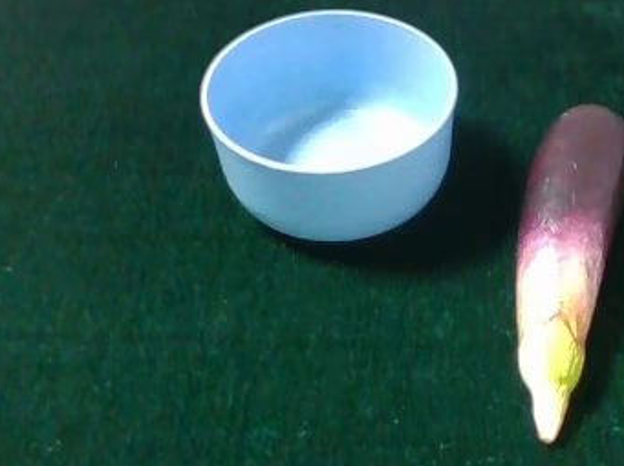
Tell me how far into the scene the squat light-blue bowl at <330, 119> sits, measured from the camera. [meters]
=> That's 0.55 m.
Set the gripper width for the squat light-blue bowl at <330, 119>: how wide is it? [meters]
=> I'd say 0.11 m.
